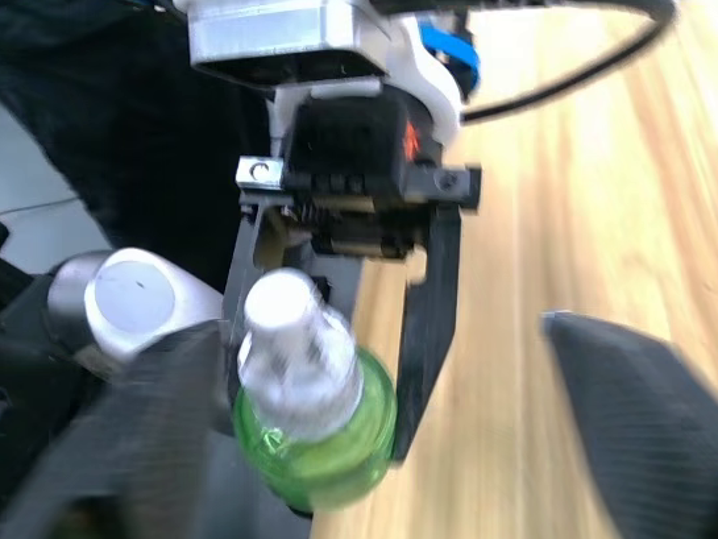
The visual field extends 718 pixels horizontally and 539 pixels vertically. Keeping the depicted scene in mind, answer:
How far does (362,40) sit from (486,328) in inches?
8.66

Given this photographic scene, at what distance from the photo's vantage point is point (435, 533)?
23.5cm

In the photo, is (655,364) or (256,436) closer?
(655,364)

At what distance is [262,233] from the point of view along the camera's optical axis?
0.167 m

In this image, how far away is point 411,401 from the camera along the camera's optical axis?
14.2 cm

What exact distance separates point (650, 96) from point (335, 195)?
0.362m

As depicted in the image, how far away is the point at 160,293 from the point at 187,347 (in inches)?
10.84

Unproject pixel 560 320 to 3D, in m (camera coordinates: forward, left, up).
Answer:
(0.101, -0.039, -0.010)

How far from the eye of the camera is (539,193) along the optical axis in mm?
359

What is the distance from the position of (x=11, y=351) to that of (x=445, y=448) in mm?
252

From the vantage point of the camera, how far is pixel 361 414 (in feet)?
0.394

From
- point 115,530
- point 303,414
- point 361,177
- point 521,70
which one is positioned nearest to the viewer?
point 115,530

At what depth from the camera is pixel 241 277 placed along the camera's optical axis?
0.525ft

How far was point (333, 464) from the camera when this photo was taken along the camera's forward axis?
0.118 metres

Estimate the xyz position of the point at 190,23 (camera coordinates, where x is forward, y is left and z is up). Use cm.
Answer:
(11.2, 3.7, 5.4)

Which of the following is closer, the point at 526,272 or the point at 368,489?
the point at 368,489

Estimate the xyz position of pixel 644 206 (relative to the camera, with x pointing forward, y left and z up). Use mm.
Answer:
(336, -186, 41)

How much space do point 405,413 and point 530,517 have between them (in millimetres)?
134

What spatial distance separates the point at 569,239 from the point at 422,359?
0.220 meters

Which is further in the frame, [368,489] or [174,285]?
[174,285]

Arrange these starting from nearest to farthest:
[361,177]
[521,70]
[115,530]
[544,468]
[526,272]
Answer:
[115,530] → [361,177] → [544,468] → [526,272] → [521,70]

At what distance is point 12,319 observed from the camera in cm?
35.2

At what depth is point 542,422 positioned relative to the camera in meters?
0.257
